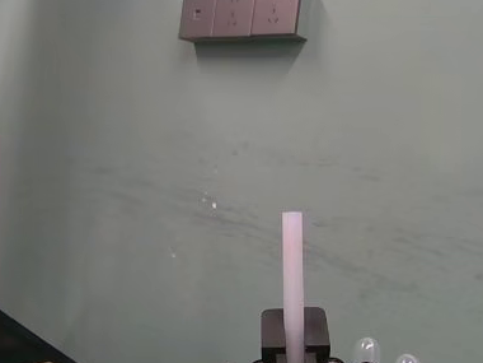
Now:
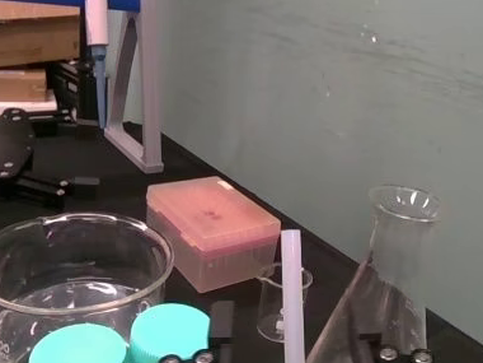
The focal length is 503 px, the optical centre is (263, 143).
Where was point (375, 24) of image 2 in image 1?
[214, 192]
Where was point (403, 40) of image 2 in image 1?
[239, 207]
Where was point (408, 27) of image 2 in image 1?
[243, 196]
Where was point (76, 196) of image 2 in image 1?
out of view
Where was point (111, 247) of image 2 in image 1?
out of view
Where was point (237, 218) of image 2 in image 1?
out of view
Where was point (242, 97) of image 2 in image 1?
[87, 257]
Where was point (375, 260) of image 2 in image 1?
out of view
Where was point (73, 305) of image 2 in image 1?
out of view
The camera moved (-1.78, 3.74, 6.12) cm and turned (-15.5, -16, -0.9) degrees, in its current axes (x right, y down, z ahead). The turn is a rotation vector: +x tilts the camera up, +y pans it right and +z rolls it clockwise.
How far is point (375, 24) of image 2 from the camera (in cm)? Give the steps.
In image 1: (214, 192)
Lens distortion: small
Corrected for the turn = (214, 192) rotated by (15.5, 16, 0.9) degrees = (357, 54)
Shift in y = 54 − 24 = 30 px
Pixels from centre = 54 − 143 = -89 px
Depth = (focal length × move down − pixels from centre × move ahead) / shift = (503 × 3.74 − (-89) × 6.12) / 30 = (1881.22 − (-544.68)) / 30 = 2425.9 / 30 = 80.9 cm
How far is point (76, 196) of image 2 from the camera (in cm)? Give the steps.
In image 1: out of view, so can't triangulate
Depth by eye ≈ 39.2 cm
